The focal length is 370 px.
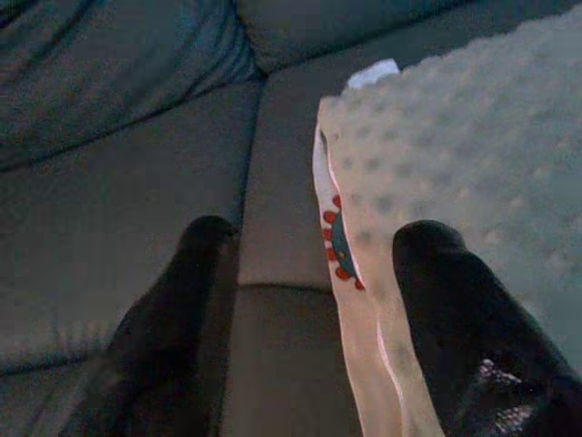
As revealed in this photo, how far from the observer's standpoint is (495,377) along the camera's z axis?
58 millimetres

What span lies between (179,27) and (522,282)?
0.400 metres

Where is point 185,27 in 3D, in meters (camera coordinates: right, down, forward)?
(-0.116, -0.200, 0.388)

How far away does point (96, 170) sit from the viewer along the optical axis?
429 millimetres

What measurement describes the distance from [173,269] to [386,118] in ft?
0.492

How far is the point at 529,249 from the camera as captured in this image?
0.114 metres

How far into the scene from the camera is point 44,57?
0.388 meters

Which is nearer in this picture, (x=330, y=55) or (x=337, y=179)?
(x=337, y=179)

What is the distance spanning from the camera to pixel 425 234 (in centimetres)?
9.5

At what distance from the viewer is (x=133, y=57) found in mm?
393

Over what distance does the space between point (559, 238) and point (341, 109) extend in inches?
5.53

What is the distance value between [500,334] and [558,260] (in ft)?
0.215

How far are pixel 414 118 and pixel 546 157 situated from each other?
0.064 metres

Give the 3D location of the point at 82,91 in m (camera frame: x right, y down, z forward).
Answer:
(-0.238, -0.141, 0.411)

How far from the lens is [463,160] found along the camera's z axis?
0.150 metres

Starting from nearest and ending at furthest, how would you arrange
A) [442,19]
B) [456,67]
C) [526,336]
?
[526,336], [456,67], [442,19]

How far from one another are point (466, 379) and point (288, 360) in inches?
5.69

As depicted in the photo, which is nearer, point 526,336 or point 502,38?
point 526,336

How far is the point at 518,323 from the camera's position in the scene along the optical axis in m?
0.064

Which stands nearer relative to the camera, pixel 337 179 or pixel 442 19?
pixel 337 179

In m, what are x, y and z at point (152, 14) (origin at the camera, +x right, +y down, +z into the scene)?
(-0.144, -0.206, 0.373)

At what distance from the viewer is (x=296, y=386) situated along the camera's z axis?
18.6 centimetres

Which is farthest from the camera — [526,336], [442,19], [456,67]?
[442,19]
